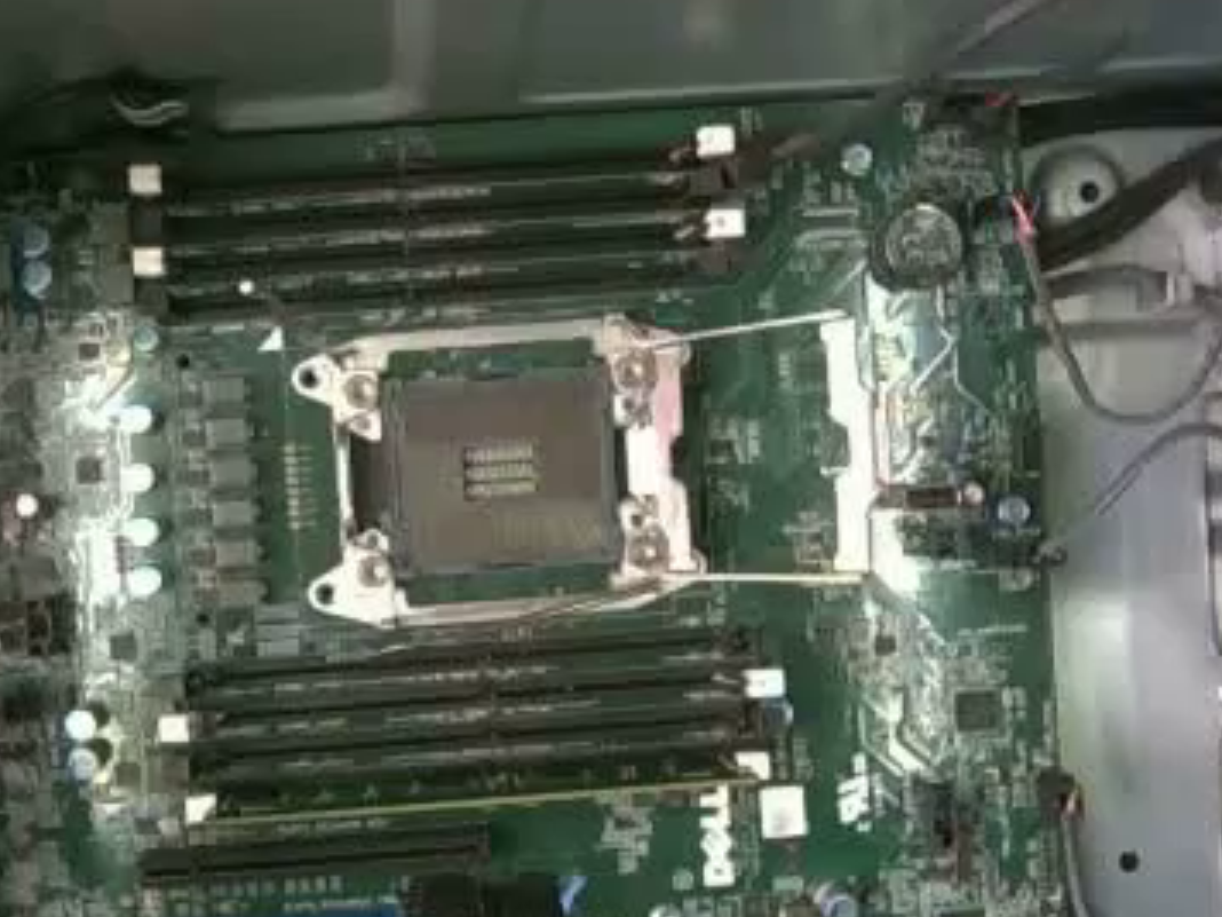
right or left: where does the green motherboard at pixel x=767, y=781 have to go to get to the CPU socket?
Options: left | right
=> left
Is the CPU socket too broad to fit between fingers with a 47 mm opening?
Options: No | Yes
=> Yes
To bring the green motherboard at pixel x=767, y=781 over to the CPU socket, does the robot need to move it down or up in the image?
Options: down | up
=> up
